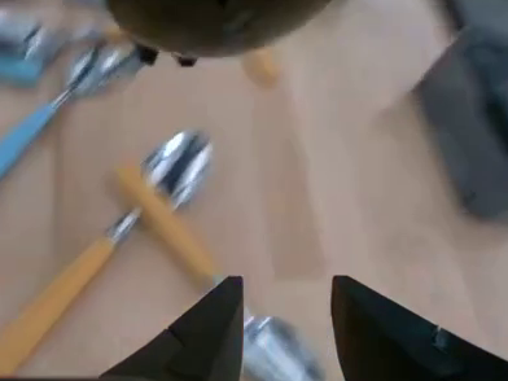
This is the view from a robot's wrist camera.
**Right or left: which way to slide the gripper toward the orange-handled spoon at pixel [108, 249]?**
For the orange-handled spoon at pixel [108, 249], it's left.

**Quick one: depth of the orange-handled spoon at pixel [108, 249]? (in centimetres)**
It's about 24.5 centimeters away.

